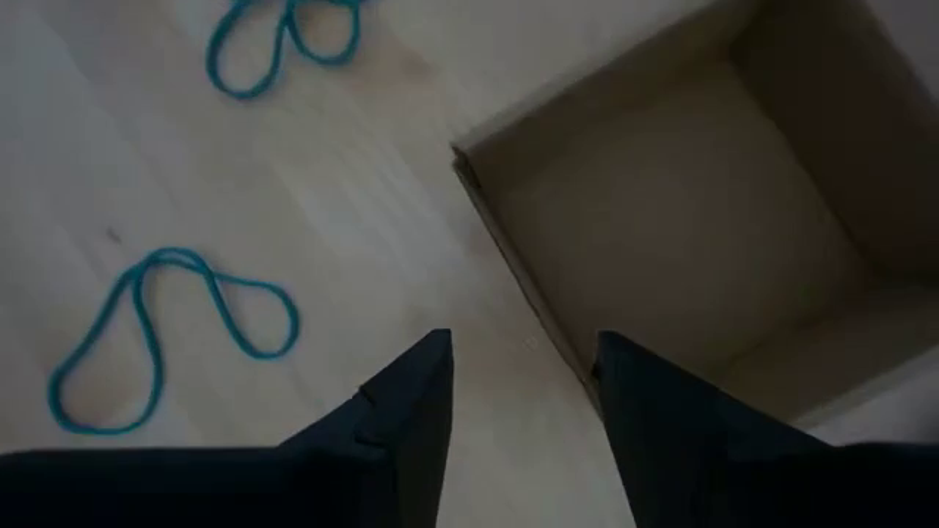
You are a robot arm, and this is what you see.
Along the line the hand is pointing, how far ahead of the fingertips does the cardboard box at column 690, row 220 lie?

6.6 centimeters

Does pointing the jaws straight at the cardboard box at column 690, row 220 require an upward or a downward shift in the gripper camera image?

Up

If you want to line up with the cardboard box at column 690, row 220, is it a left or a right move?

Right

